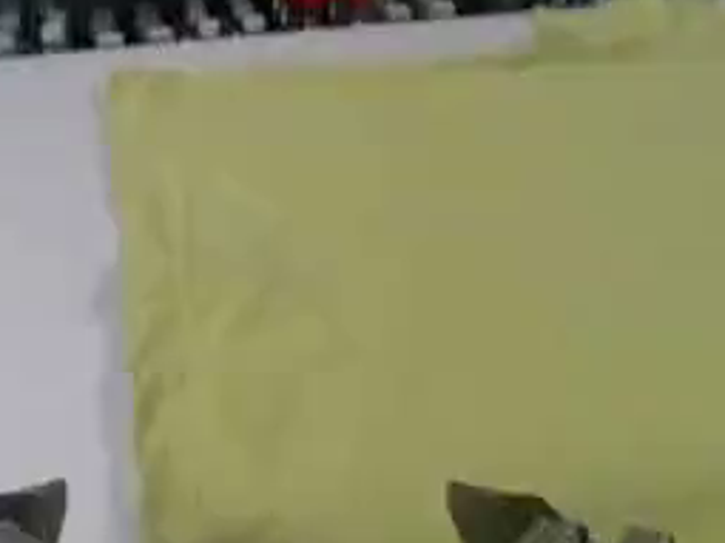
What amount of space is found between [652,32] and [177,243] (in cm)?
39.8

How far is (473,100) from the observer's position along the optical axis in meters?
0.547

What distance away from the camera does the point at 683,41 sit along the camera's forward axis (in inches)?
25.37

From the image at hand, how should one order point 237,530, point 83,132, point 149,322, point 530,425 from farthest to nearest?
point 83,132 > point 149,322 > point 530,425 > point 237,530

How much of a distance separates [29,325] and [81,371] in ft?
0.128

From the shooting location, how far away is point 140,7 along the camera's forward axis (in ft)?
4.731

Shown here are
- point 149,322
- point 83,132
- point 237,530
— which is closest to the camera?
point 237,530

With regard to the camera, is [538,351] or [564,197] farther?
[564,197]

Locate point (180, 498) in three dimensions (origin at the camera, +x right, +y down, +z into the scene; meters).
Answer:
(-0.055, 0.068, 0.277)

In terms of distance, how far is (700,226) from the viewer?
0.433 m

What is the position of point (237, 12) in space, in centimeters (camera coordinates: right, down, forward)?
(-19.3, -39.4, 142.0)

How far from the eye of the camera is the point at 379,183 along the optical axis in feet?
1.503

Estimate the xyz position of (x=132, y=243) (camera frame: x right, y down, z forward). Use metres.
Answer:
(-0.101, -0.012, 0.401)

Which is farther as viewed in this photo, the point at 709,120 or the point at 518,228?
the point at 709,120

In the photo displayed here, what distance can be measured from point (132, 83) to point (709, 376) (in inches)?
14.18

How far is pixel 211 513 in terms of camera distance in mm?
273

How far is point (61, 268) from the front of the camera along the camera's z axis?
0.388m

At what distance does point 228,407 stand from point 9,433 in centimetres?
7.4

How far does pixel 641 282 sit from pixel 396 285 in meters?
0.096

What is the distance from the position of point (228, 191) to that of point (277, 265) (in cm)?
7.3

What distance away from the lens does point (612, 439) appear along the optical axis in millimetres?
312

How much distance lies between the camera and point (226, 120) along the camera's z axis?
51.3 centimetres

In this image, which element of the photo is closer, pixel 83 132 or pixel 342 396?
pixel 342 396
